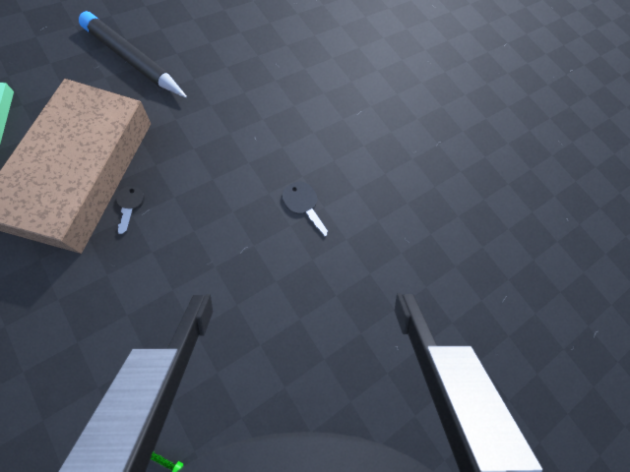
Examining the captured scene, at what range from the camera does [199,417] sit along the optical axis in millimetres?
223

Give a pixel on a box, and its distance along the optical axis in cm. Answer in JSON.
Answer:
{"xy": [70, 165], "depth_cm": 23.9}

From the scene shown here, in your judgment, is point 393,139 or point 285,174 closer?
point 285,174

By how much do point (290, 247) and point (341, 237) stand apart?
4.1 cm

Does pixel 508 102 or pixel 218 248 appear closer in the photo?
pixel 218 248

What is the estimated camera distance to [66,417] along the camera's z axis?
0.699 ft

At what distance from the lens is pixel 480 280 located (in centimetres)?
28.5

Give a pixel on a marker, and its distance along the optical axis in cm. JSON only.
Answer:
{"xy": [129, 52], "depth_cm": 29.6}

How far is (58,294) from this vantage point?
23.6 centimetres

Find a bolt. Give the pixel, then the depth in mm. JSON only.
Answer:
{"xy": [166, 462], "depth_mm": 209}

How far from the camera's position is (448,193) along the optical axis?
1.016 ft

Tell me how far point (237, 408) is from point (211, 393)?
0.02m

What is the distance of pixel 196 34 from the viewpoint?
33.1 centimetres

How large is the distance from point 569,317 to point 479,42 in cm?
29.7

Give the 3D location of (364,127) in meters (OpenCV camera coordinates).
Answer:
(0.046, -0.100, 0.322)

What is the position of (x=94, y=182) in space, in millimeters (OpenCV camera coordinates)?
(-150, -37, 239)

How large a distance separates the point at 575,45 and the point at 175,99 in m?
0.45

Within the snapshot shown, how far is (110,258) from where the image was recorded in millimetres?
249

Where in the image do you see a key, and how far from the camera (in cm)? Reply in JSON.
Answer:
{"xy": [302, 203], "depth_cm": 28.2}

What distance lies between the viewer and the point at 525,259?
0.30 m
